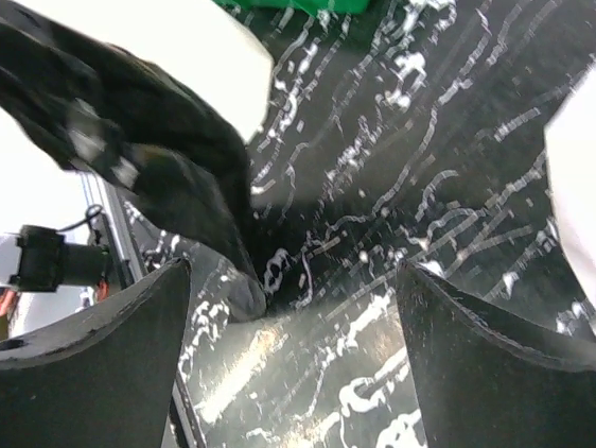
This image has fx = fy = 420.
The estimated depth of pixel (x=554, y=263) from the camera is 22.0 centimetres.
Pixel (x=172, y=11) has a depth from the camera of 34.1 centimetres.
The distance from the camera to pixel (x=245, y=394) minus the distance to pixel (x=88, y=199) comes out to -38.2 centimetres.
